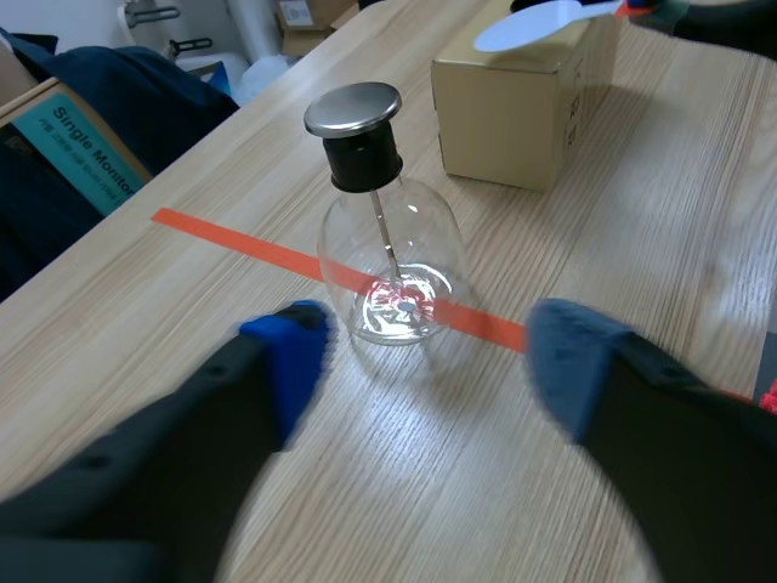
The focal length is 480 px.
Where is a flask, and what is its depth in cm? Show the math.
Location: (390, 239)
Endpoints: (336, 89), (419, 339)
Span in pixels = sqrt((419 - 336)^2 + (339 - 89)^2) = 263 px
True span ≈ 16.0 cm
Depth = focal length * true span / span in pixels = 480 * 16.0 / 263 = 29.2 cm
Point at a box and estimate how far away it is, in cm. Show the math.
Location: (50, 124)
Endpoints: (52, 171), (98, 116)
Span in pixels = sqrt((98 - 52)^2 + (171 - 116)^2) = 72 px
True span ≈ 8.1 cm
Depth = focal length * true span / span in pixels = 480 * 8.1 / 72 = 54.0 cm
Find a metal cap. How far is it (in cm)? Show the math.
Location: (352, 109)
Endpoints: (303, 119), (401, 100)
Span in pixels = sqrt((401 - 303)^2 + (119 - 100)^2) = 100 px
True span ≈ 4.8 cm
Depth = focal length * true span / span in pixels = 480 * 4.8 / 100 = 23.0 cm
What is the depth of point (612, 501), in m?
0.237
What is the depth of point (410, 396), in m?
0.300
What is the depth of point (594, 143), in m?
0.414
